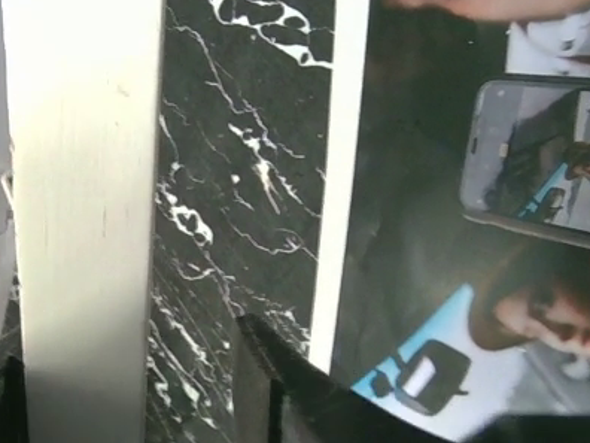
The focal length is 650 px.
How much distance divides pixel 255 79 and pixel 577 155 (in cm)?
18.0

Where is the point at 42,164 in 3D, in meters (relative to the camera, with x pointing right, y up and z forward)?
(-0.037, 0.008, 0.090)

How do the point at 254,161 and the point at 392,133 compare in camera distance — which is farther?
the point at 254,161

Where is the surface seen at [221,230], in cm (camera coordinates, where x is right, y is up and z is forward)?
(-5.3, -0.6, 45.4)

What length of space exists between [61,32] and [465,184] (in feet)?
0.88

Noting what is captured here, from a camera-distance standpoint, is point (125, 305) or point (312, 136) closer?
point (125, 305)

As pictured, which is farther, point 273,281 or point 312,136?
point 273,281

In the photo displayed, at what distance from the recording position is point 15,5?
3.21 inches

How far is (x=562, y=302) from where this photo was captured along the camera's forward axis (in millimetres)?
318

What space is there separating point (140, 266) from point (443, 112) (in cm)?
25.0

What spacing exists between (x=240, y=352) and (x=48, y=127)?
67 millimetres

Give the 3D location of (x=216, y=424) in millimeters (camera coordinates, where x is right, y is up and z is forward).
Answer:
(-66, -169, 529)

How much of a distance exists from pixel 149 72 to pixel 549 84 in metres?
0.24

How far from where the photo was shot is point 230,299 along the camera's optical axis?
47.1 centimetres

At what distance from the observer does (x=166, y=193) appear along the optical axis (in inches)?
18.86

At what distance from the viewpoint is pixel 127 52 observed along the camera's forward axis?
8.6cm

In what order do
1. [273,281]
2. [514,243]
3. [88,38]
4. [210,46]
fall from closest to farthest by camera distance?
[88,38] → [514,243] → [210,46] → [273,281]

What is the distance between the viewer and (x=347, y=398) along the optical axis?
9.4cm

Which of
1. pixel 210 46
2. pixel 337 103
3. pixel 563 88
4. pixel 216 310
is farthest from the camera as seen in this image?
pixel 216 310

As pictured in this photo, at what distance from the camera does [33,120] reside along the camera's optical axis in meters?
0.09

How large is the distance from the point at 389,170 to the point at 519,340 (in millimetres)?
105

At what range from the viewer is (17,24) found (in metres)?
0.08

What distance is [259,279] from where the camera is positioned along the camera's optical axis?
0.45 meters
